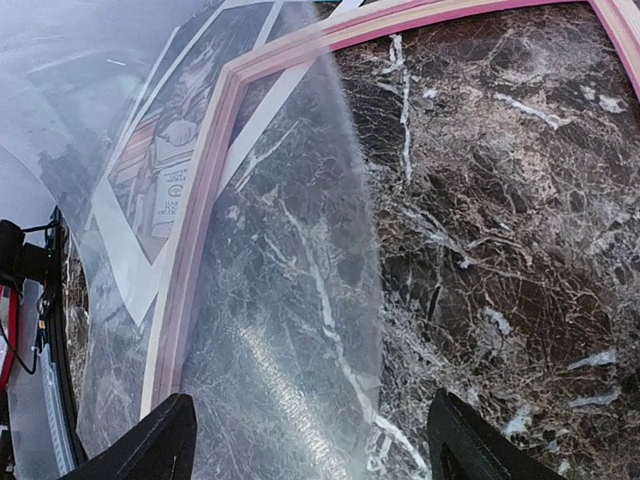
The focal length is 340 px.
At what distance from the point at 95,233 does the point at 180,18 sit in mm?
456

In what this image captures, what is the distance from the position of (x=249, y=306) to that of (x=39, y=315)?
51.6 cm

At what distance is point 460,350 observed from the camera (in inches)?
5.43

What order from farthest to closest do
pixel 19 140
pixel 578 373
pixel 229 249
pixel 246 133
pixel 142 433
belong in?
1. pixel 19 140
2. pixel 246 133
3. pixel 229 249
4. pixel 578 373
5. pixel 142 433

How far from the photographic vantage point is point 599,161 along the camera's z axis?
0.122 metres

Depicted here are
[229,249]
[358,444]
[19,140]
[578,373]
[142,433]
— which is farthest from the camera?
[19,140]

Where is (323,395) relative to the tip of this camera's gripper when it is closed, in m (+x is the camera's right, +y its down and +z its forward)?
(0.006, 0.029, 0.073)

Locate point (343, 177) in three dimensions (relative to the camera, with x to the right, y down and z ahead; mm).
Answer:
(20, -38, 204)

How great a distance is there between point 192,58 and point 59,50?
1.090ft

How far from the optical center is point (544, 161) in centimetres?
13.9

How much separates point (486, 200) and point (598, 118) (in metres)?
0.080

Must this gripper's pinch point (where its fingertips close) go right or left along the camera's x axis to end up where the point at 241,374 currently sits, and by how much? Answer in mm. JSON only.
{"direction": "left", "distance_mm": 43}

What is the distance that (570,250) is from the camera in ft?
0.400

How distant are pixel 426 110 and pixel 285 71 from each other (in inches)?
5.66

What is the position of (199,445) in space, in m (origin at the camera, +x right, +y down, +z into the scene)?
(-0.077, 0.142, 0.200)

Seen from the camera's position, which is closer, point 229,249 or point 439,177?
point 439,177

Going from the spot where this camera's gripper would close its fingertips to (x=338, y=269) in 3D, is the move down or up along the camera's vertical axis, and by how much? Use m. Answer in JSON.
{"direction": "up", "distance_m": 0.036}

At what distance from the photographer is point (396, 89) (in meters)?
0.203

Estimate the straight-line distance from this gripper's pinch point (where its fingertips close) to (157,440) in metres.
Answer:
0.046

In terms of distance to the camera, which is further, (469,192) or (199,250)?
(199,250)

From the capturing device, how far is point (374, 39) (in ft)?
0.755

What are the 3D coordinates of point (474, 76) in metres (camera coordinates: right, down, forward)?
(0.099, -0.099, 0.174)

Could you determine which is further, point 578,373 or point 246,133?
point 246,133

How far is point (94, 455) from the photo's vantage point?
0.272 metres

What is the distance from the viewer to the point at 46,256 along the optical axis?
1.585 feet

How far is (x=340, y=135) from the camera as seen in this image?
217 millimetres

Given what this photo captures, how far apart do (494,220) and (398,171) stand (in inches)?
2.41
